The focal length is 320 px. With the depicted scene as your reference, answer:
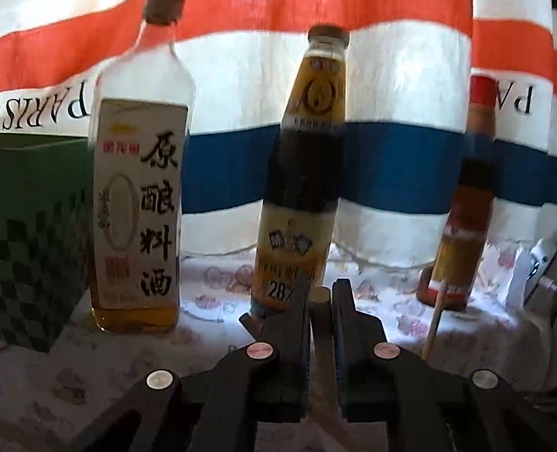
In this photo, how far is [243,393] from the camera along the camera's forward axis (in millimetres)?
65

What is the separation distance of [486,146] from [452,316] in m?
0.18

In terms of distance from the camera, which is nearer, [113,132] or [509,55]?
[113,132]

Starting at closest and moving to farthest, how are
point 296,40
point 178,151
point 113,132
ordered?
point 113,132 < point 178,151 < point 296,40

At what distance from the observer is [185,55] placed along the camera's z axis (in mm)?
211

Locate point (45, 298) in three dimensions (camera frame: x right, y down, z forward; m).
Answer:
(-0.154, 0.050, 0.167)

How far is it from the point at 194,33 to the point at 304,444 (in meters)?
0.36

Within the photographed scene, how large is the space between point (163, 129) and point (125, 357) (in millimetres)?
157

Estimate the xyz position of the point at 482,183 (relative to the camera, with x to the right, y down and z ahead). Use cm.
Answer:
(20.6, -4.1, 28.0)

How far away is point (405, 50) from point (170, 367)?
27.8 cm

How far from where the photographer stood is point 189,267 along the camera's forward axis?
0.31 meters

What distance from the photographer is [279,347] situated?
3.30 inches

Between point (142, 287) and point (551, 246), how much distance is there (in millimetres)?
448

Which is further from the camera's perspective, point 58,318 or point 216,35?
point 216,35

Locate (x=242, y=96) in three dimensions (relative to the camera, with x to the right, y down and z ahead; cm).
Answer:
(-2.9, -9.8, 23.1)

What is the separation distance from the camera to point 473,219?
0.925 ft

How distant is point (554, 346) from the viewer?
0.923 ft

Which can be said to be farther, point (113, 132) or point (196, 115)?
point (196, 115)

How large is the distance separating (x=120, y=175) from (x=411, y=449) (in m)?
0.20

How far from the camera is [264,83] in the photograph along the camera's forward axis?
23.3cm

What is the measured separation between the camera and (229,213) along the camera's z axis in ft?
0.87

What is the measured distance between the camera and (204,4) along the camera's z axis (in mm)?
198

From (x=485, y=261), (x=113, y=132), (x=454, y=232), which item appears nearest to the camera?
(x=113, y=132)
